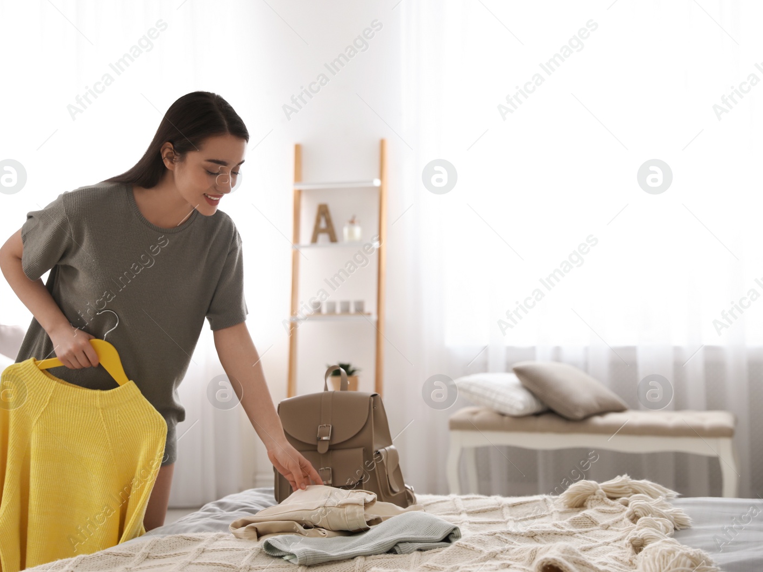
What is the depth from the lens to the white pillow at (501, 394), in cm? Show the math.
Opposite edges: (454, 380), (547, 409)
Actual size parallel to the image plane ≈ 39.5 cm
Size in the image = sqrt((547 - 454)^2 + (409 - 380)^2) = 97 px
Focal length ≈ 700 px
Depth = focal length * actual size / size in the image = 700 * 39.5 / 97 = 285.1 cm
